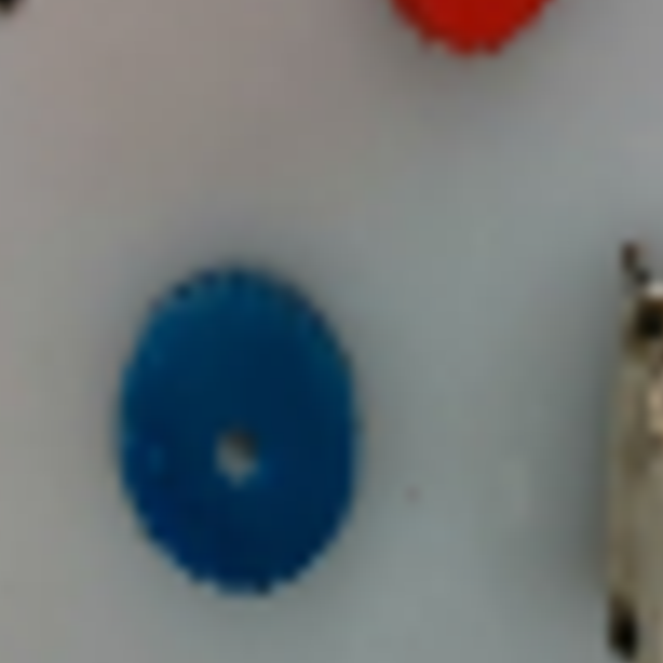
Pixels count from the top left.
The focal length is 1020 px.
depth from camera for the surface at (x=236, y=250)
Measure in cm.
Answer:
29.5 cm
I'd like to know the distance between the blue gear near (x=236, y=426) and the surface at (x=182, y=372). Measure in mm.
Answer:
23 mm
